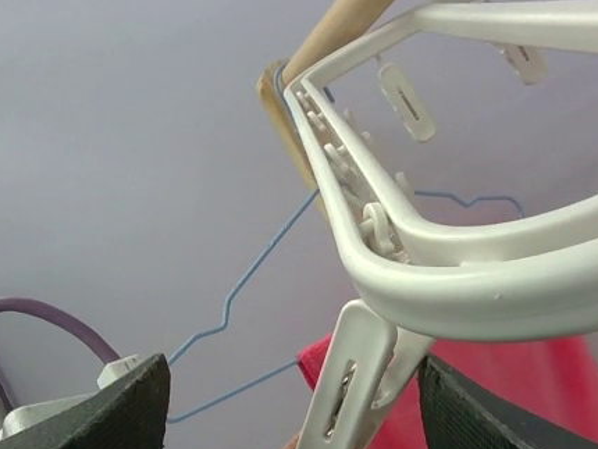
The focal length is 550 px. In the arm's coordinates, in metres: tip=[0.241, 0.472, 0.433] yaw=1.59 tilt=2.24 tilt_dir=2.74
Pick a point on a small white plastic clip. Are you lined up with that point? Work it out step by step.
Small white plastic clip: at (345, 394)
Where the gripper would land, going straight down: (323, 421)
Offset right in the picture ≈ 0.009 m
Offset up in the picture ≈ -0.004 m
Picture right, in the arm's axes = (cos(yaw), sin(yaw)) = (cos(1.59), sin(1.59)) = (-0.019, 1.000)
Picture up, in the arm's axes = (-sin(yaw), cos(yaw)) = (-1.000, -0.019)
Move = offset right · picture right + offset up · picture up = 0.009 · (-0.019, 1.000) + (-0.004) · (-1.000, -0.019) = (0.004, 0.009) m
Goal = tip + move = (0.241, 0.472) + (0.004, 0.009) = (0.245, 0.481) m
Distance to move = √(0.004² + 0.009²) = 0.010 m
Lined up (within 0.02 m)? 0.010 < 0.02, so yes
